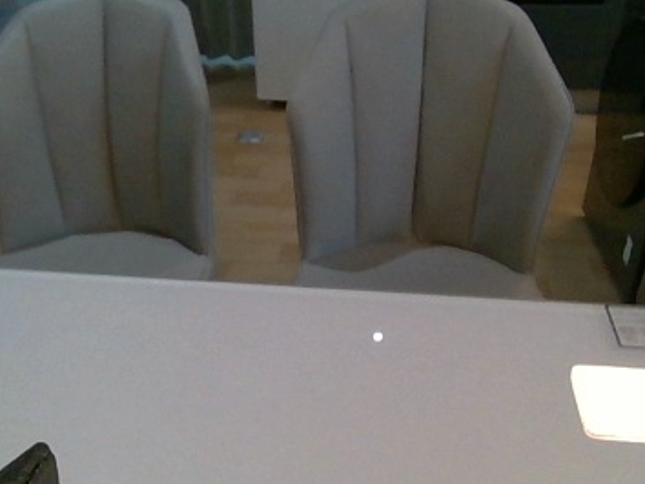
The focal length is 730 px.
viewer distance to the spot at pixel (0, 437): 0.59 m
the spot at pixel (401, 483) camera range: 0.55 m
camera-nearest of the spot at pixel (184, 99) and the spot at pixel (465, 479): the spot at pixel (465, 479)
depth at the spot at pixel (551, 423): 0.62 m
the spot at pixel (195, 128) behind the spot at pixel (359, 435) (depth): 0.72 m
